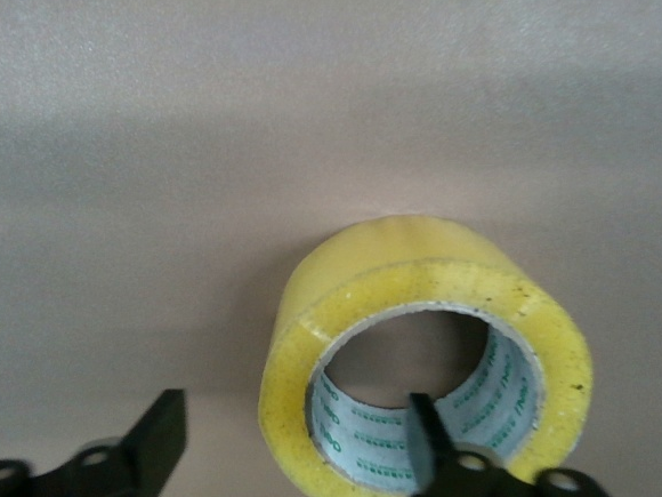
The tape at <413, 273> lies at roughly 12.7 cm from the camera.
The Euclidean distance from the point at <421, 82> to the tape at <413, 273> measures 6.7 cm.
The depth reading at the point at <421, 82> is 14.9 cm.
